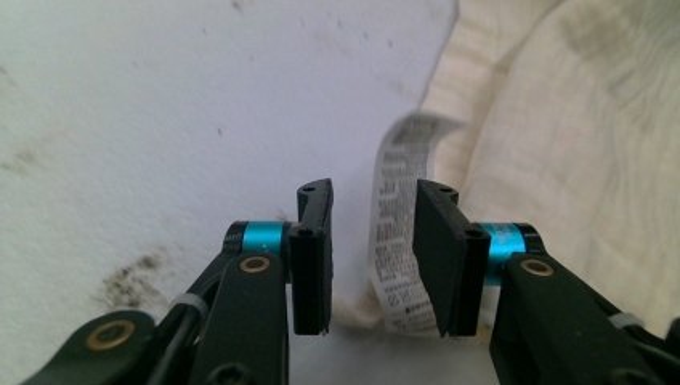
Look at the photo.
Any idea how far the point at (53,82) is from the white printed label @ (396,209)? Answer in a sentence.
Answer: I get 16.4 centimeters.
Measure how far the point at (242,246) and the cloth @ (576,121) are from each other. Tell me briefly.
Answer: Estimated: 17.4 centimeters.
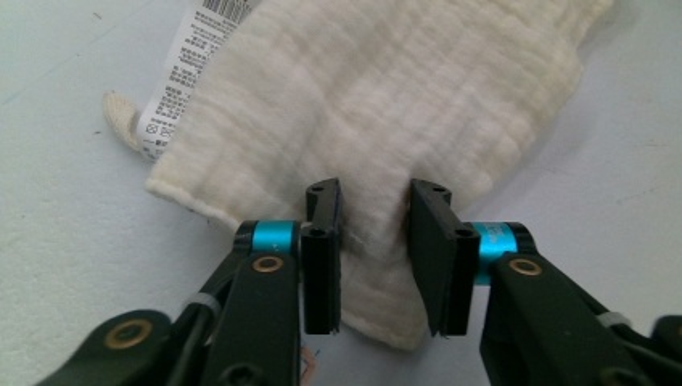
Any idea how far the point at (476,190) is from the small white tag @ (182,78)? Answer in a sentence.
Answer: I get 11.2 centimeters.
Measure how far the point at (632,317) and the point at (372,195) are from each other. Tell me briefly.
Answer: Estimated: 8.8 centimeters.
